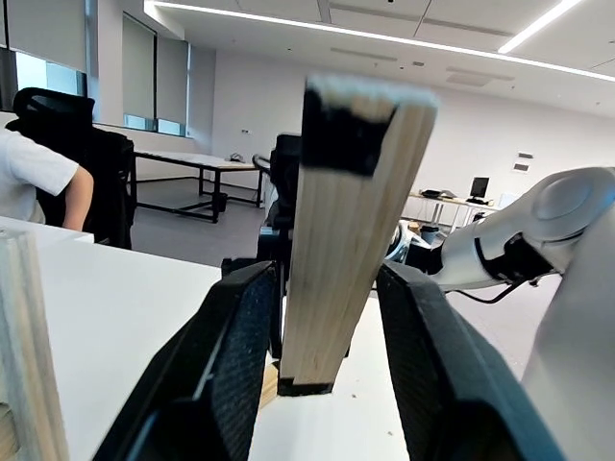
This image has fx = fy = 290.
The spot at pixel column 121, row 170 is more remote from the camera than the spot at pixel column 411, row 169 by 1024 millimetres.
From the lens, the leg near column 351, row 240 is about 87 millimetres away.
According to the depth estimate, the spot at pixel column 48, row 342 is 162 millimetres from the camera.
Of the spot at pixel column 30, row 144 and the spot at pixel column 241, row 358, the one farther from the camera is the spot at pixel column 30, row 144.
